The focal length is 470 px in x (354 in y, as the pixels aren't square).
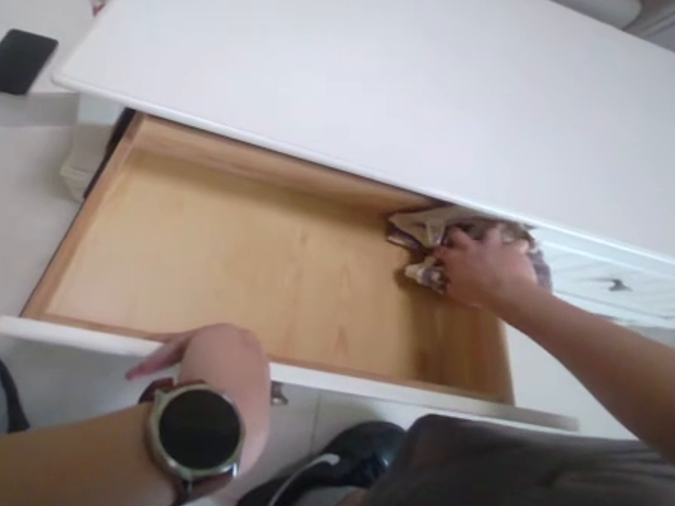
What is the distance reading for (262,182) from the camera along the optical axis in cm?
58.6

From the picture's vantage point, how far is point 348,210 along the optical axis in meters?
0.649

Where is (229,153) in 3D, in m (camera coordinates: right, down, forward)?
(-0.133, -0.161, 0.554)

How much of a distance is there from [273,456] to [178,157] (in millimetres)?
610

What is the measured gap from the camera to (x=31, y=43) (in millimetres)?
586

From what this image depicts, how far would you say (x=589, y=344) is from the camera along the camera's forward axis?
1.384 feet

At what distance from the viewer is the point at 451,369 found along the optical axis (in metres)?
0.685

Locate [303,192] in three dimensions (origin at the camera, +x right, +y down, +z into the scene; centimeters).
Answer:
(-4.3, -10.4, 60.6)

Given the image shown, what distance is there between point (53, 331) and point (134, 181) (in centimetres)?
26.3

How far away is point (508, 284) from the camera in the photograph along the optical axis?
525mm

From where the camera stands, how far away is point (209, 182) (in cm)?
55.6

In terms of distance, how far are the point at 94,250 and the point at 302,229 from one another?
256 mm

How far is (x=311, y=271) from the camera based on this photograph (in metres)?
0.623

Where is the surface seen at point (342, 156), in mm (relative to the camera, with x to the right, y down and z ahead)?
(8, -160, 579)

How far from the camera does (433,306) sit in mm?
701
